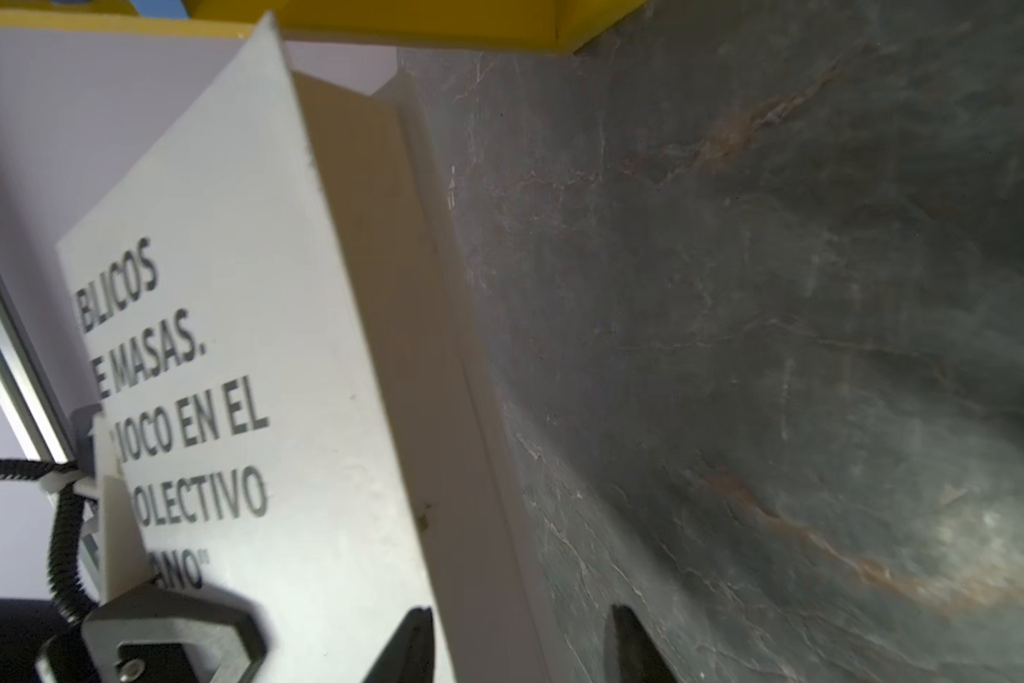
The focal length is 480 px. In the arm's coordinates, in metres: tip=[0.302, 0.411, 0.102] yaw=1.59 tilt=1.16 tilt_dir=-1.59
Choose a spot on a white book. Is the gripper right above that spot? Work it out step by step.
White book: pixel (260, 268)
Where the gripper would land: (821, 502)
Error right in the image ≈ -0.072 m
Error up in the image ≈ 0.055 m
Image right, in the arm's axes = (cos(yaw), sin(yaw)) = (cos(1.59), sin(1.59)) = (-0.019, 1.000)
Image up, in the arm's axes = (-sin(yaw), cos(yaw)) = (-1.000, -0.019)
Move = error right × image right + error up × image up = -0.072 × (-0.019, 1.000) + 0.055 × (-1.000, -0.019) = (-0.054, -0.073) m
Target = tip + move = (0.302, 0.411) + (-0.054, -0.073) = (0.248, 0.338) m
Length of the move = √((-0.054)² + (-0.073)²) = 0.091 m
Lined up (within 0.02 m)? 0.091 ≥ 0.02, so no
